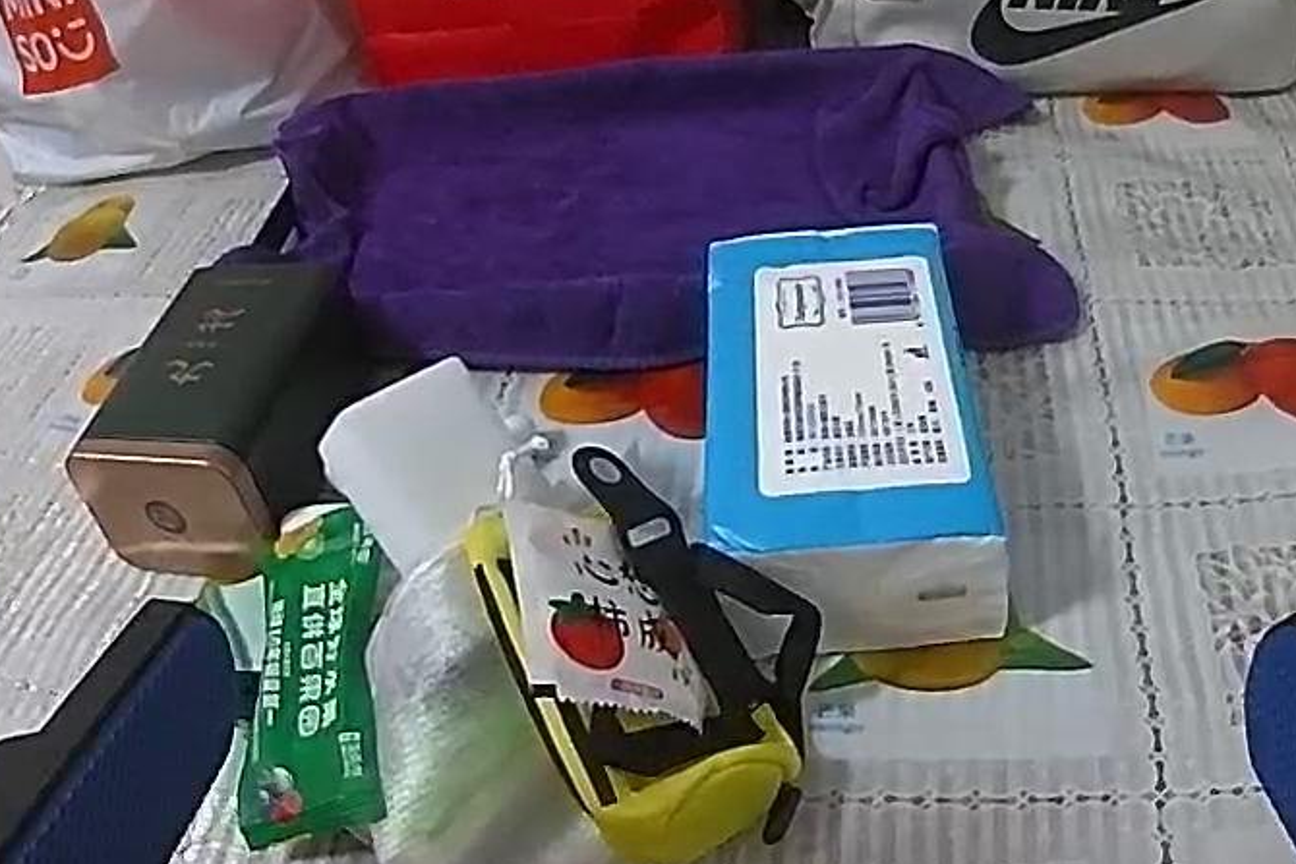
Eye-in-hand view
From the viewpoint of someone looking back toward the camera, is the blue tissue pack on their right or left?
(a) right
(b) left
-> (b)
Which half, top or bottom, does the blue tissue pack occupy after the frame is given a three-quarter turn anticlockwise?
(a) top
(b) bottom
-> (b)
